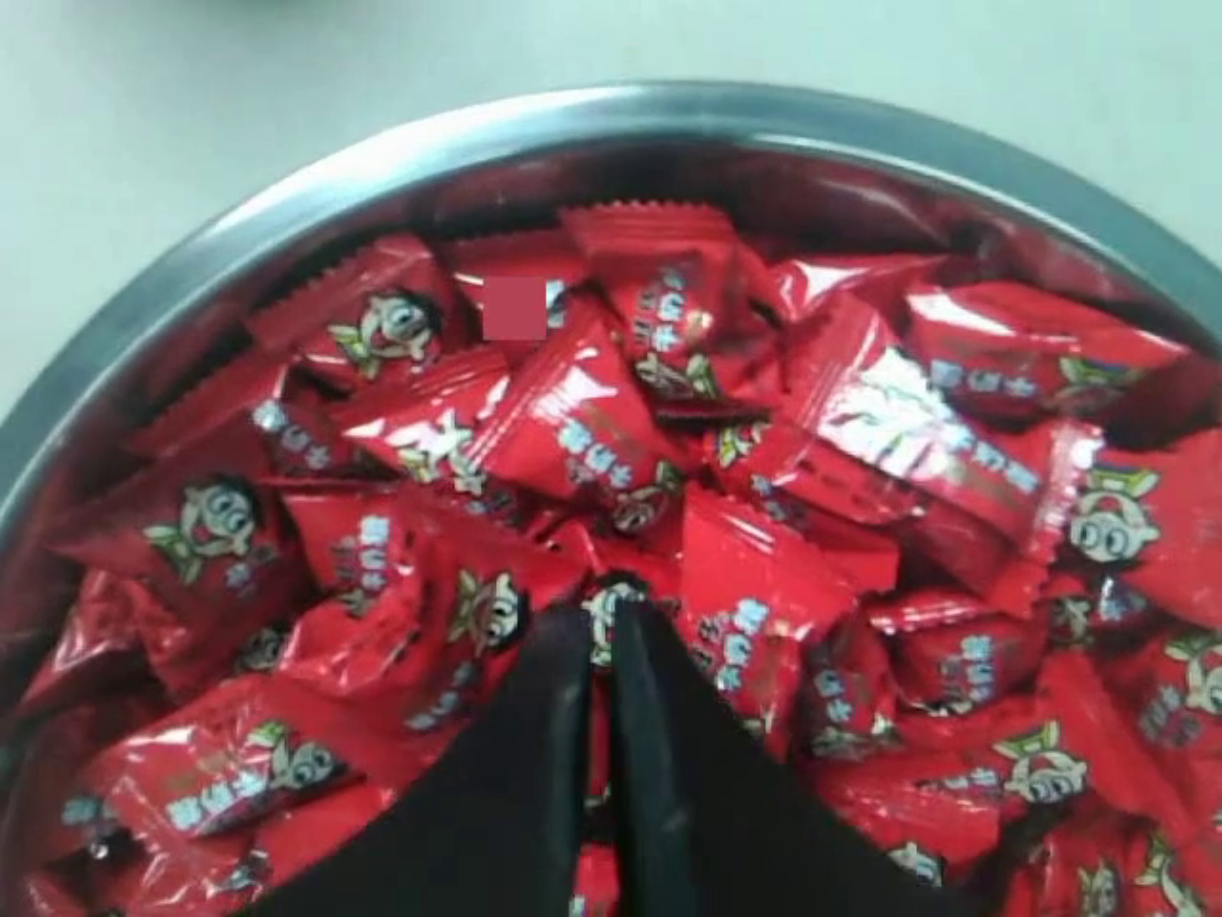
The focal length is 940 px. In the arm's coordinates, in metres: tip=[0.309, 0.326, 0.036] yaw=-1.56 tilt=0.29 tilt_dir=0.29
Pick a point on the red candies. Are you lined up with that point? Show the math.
Red candies: pixel (573, 430)
Going straight down, the gripper lands at: (613, 616)
Error right in the picture ≈ -0.007 m
Error up in the picture ≈ 0.028 m
Picture right, in the arm's axes = (cos(yaw), sin(yaw)) = (cos(-1.56), sin(-1.56)) = (0.011, -1.000)
Picture up, in the arm's axes = (-sin(yaw), cos(yaw)) = (1.000, 0.011)
Move = error right × picture right + error up × picture up = -0.007 × (0.011, -1.000) + 0.028 × (1.000, 0.011) = (0.028, 0.007) m
New position = tip + move = (0.309, 0.326) + (0.028, 0.007) = (0.337, 0.333) m
Distance to move = √(0.028² + 0.007²) = 0.029 m
Lined up (within 0.02 m)? 0.029 ≥ 0.02, so no
